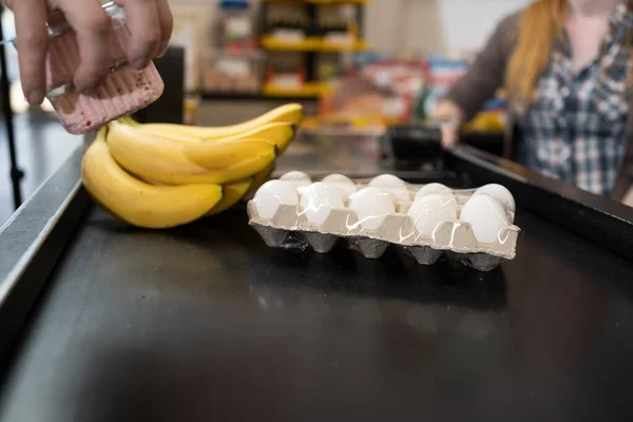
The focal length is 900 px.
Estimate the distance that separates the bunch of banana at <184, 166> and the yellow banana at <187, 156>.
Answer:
It comes to 1.0 centimeters.
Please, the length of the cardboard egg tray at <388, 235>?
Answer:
I'd guess 23.3 centimeters.
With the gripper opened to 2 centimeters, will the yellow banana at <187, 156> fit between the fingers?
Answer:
no
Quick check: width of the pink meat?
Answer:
Just about 9.8 centimeters.
